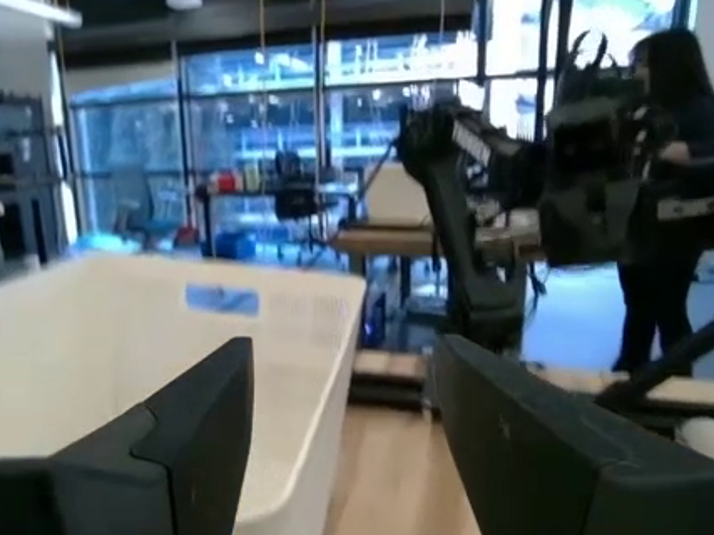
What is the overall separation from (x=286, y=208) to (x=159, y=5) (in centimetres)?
244.3

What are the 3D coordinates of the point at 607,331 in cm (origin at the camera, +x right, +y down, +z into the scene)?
(131.2, 34.0, 300.2)

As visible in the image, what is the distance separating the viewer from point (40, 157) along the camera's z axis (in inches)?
166.43

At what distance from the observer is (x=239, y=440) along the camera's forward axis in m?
0.09

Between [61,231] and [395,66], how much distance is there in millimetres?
3088

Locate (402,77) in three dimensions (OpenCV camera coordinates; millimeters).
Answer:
(342, -1492, 4301)

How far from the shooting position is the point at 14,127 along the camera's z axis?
408.4 centimetres

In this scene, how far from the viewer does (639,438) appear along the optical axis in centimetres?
6.8

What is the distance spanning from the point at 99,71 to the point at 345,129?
99.96 inches

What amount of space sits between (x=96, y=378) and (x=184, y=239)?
160.16 inches

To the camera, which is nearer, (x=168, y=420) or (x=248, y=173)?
(x=168, y=420)

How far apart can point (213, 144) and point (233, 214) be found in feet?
2.90

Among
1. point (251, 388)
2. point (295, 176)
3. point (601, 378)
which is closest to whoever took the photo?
point (251, 388)

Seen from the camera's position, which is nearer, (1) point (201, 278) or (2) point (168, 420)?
(2) point (168, 420)

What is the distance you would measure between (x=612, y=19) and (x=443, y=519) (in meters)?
4.44

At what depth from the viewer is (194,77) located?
474.5 centimetres

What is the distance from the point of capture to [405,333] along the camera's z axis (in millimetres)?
3065

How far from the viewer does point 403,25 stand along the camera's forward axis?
4.27 m

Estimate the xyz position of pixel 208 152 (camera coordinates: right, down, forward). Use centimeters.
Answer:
(-135.1, -103.5, 477.3)

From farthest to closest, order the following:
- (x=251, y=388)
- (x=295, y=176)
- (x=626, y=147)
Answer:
(x=295, y=176) > (x=626, y=147) > (x=251, y=388)

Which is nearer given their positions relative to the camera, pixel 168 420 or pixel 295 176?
pixel 168 420

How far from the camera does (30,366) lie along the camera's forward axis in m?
0.45

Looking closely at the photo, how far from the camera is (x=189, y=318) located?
0.56 m
